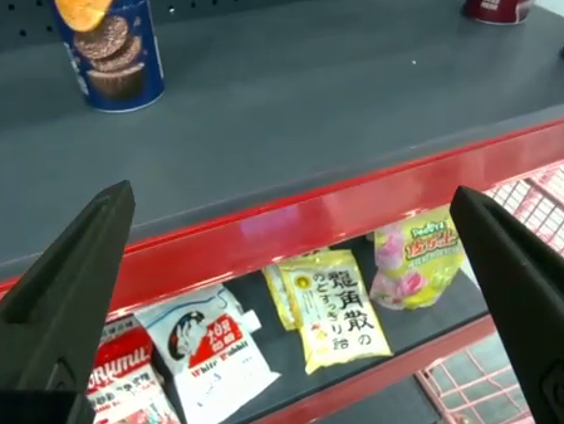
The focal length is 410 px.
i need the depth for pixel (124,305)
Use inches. Looks like 9.2 in.
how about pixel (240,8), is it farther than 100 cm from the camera nope
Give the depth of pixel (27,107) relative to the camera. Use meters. That's 0.330 m.
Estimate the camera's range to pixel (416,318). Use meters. Around 0.663 m.
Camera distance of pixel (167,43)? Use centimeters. 40.8 cm, roughly.
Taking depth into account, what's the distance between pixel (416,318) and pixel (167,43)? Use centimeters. 53.4 cm or so.
